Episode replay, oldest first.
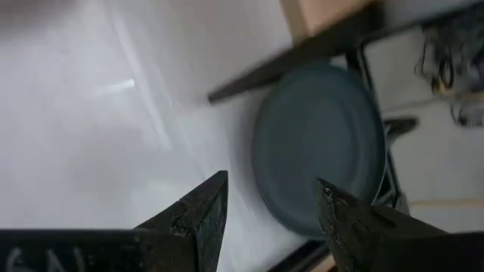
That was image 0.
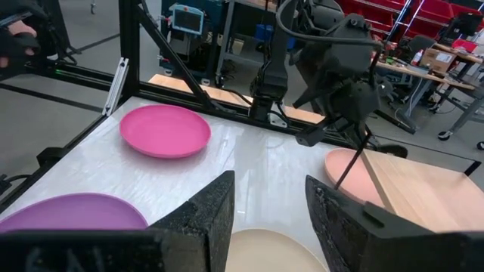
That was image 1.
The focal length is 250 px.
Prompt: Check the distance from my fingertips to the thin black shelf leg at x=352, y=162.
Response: The distance from the fingertips to the thin black shelf leg at x=352, y=162 is 38.9 cm.

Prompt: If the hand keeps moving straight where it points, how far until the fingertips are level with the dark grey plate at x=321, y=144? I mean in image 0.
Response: The remaining forward travel before the fingers are even with the dark grey plate at x=321, y=144 is 17.6 cm.

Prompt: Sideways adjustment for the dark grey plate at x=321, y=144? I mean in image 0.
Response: For the fingers to line up with the dark grey plate at x=321, y=144, the hand should shift 8.4 cm to the right.

